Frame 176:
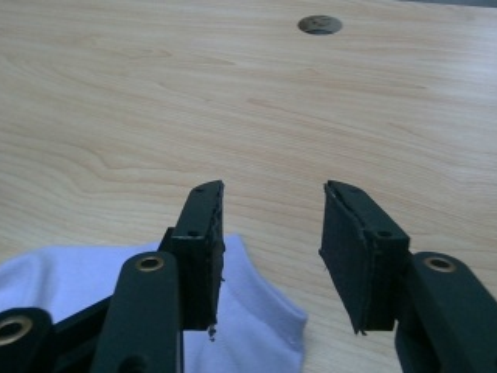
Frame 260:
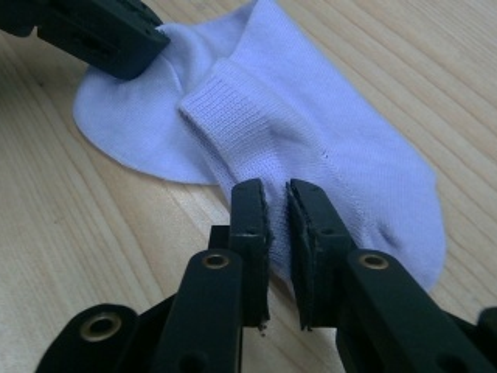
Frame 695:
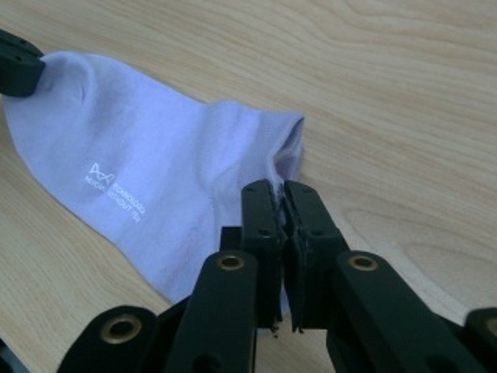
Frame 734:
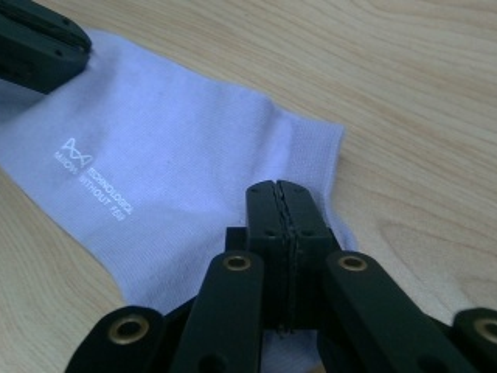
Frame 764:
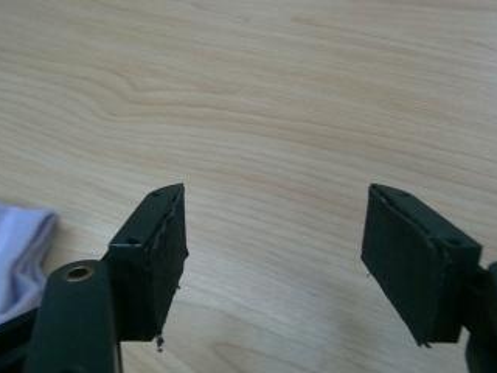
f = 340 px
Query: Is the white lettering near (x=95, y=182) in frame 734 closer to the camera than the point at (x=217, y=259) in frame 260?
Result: no
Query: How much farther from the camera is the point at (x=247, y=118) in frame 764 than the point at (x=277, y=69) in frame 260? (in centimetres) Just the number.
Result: 9.2
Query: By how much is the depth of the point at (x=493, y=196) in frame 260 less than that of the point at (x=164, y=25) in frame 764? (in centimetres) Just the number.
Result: 14.8
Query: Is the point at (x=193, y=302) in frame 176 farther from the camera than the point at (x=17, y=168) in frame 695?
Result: no
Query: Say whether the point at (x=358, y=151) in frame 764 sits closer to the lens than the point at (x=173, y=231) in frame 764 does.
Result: no
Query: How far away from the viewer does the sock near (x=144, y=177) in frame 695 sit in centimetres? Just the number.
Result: 16.7
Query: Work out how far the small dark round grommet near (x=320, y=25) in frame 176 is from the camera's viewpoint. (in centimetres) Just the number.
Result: 37.2
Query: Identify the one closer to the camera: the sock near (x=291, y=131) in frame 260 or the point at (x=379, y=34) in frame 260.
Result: sock near (x=291, y=131) in frame 260
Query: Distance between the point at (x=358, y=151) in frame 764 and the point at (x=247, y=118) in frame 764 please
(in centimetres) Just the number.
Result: 6.4
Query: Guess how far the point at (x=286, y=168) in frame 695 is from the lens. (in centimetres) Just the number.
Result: 13.6
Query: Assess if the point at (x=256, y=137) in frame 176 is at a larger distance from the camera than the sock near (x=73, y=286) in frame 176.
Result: yes
